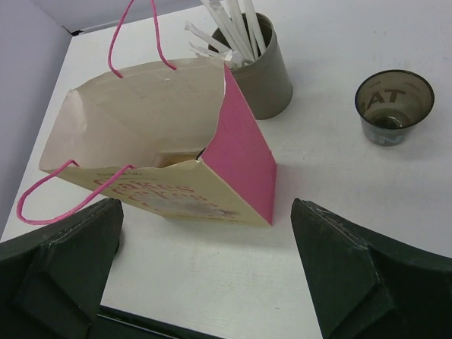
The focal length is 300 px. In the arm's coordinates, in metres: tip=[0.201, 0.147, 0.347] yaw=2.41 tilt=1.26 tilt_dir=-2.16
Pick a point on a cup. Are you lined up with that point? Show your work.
Cup: at (395, 99)
Where the gripper would land if lowered vertically: (298, 243)
Gap right in the image ≈ 0.163 m
Gap up in the image ≈ 0.197 m
Image right, in the arm's axes = (cos(yaw), sin(yaw)) = (cos(2.41), sin(2.41)) = (-0.744, 0.668)
Image up, in the arm's axes = (-sin(yaw), cos(yaw)) = (-0.668, -0.744)
Move = gap right × image right + gap up × image up = 0.163 × (-0.744, 0.668) + 0.197 × (-0.668, -0.744) = (-0.253, -0.038) m
New position = tip + move = (0.201, 0.147) + (-0.253, -0.038) = (-0.052, 0.109) m
Distance to move = √((-0.253)² + (-0.038)²) = 0.256 m
Lined up (within 0.02 m)? 0.256 ≥ 0.02, so no
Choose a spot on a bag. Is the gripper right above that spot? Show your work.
Bag: at (150, 118)
Where the gripper would land if lowered vertically: (298, 243)
Gap right in the image ≈ -0.173 m
Gap up in the image ≈ 0.171 m
Image right, in the arm's axes = (cos(yaw), sin(yaw)) = (cos(2.41), sin(2.41)) = (-0.744, 0.668)
Image up, in the arm's axes = (-sin(yaw), cos(yaw)) = (-0.668, -0.744)
Move = gap right × image right + gap up × image up = -0.173 × (-0.744, 0.668) + 0.171 × (-0.668, -0.744) = (0.014, -0.243) m
New position = tip + move = (0.201, 0.147) + (0.014, -0.243) = (0.215, -0.096) m
Distance to move = √(0.014² + (-0.243)²) = 0.243 m
Lined up (within 0.02 m)? 0.243 ≥ 0.02, so no
